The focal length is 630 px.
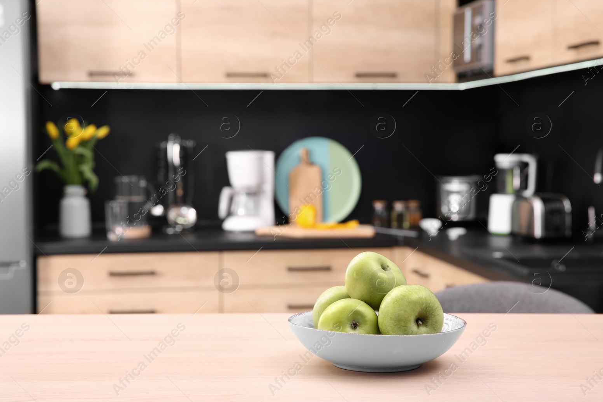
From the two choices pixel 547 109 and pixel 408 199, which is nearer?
pixel 547 109

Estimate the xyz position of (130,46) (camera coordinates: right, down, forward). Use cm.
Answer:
(-73, -66, 269)

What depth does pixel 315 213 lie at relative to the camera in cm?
290

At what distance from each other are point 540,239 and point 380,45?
3.69 feet

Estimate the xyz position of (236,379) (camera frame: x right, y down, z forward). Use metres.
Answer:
(-0.08, 0.22, 0.77)

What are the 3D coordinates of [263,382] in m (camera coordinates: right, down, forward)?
(-0.05, 0.22, 0.76)

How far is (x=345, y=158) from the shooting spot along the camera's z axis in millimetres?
3162

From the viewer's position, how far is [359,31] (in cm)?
283

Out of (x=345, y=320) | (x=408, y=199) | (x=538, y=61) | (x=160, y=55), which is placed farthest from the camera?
(x=408, y=199)

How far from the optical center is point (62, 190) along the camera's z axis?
3036mm

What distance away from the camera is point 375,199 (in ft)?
10.6

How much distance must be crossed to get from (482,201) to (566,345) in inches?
90.7

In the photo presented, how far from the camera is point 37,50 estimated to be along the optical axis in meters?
2.68

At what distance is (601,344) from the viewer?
936 millimetres

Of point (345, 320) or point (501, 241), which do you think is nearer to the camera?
point (345, 320)

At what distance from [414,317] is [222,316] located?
464mm

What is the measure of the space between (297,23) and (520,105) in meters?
1.14

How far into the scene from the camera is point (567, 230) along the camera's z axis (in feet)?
7.51

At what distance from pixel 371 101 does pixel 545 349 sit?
2401 mm

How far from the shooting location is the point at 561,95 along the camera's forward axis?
105 inches

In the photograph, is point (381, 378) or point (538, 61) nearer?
point (381, 378)

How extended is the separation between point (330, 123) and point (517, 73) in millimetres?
1022

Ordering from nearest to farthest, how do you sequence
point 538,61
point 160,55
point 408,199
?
point 538,61
point 160,55
point 408,199
